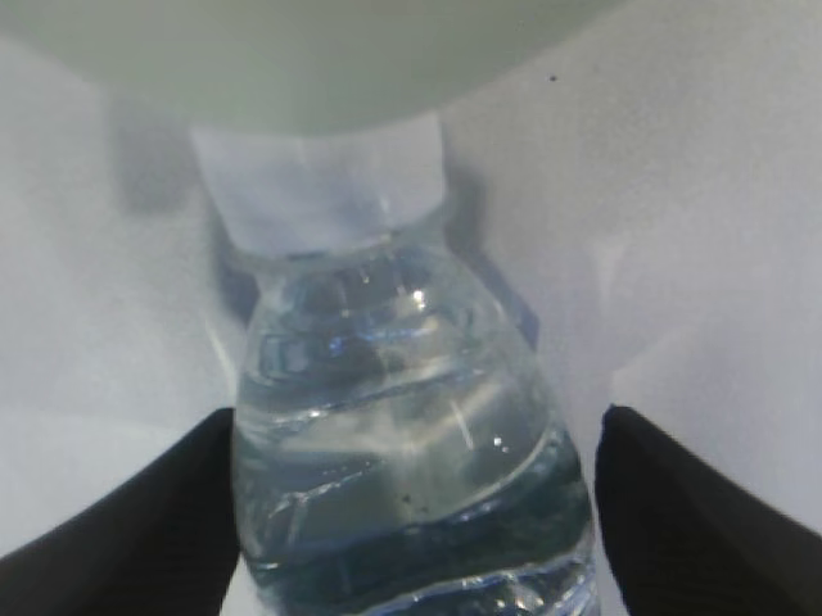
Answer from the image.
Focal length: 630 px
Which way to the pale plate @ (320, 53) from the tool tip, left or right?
left
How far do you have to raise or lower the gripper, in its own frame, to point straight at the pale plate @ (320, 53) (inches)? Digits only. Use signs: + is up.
+3
